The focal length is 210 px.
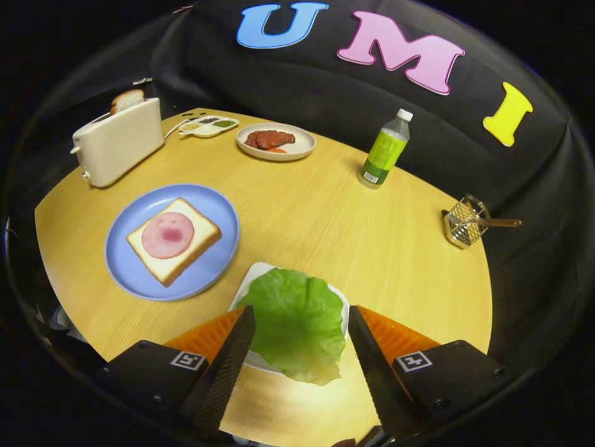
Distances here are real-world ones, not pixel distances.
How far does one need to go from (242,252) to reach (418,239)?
0.315 metres

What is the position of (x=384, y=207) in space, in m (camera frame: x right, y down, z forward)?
(0.177, -0.038, 0.396)

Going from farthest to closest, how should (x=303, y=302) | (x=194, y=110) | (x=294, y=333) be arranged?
(x=194, y=110) → (x=303, y=302) → (x=294, y=333)

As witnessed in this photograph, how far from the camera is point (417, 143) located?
0.525m

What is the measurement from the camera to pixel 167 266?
0.654 feet

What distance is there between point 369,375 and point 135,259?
28.9 centimetres

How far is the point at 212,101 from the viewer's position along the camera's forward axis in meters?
0.645

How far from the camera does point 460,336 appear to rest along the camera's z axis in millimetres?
205

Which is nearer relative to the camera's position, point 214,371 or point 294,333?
point 214,371

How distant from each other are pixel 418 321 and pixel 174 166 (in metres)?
0.548

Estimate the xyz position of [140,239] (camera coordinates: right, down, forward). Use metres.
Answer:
(-0.202, 0.021, 0.209)

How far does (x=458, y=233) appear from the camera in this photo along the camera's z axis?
0.356 m

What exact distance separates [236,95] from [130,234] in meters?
0.684

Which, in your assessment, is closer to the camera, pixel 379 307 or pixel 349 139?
pixel 379 307

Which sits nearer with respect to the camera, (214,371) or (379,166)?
(214,371)

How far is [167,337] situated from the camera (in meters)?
0.165

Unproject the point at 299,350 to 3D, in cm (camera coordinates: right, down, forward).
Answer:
(0.0, 14.5, 16.9)

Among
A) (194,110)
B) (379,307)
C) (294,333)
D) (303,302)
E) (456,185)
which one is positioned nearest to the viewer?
(294,333)

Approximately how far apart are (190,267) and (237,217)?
0.310 ft

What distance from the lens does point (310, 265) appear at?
10.79 inches

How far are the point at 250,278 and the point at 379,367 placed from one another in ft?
0.611

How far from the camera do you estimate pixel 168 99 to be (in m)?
0.662

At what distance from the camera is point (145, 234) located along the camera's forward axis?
0.213 m
